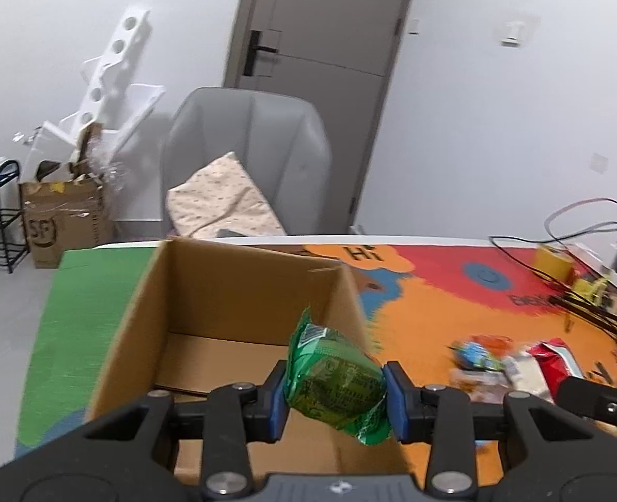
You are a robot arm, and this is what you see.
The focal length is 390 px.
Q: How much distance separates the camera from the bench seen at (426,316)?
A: That's 46.8 cm.
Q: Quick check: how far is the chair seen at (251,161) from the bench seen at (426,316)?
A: My estimate is 79.8 cm.
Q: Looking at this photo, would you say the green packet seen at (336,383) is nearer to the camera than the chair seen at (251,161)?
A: yes
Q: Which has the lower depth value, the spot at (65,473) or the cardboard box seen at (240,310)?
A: The spot at (65,473), by the look of it.
